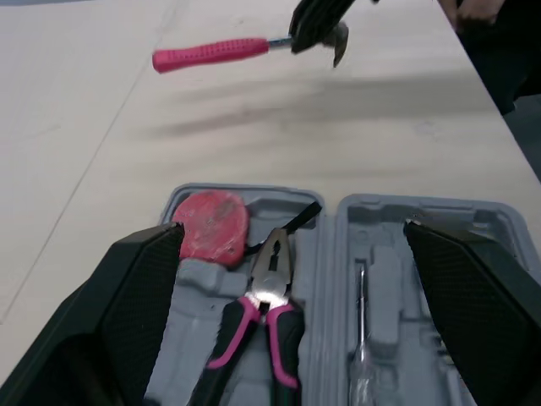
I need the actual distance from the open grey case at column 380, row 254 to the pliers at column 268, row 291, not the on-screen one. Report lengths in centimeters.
7.6cm
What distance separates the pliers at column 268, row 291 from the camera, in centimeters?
20.3cm
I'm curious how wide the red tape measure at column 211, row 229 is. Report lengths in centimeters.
5.7cm
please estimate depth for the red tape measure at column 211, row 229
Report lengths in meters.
0.232m
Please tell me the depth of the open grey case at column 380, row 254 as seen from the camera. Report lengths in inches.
8.4in
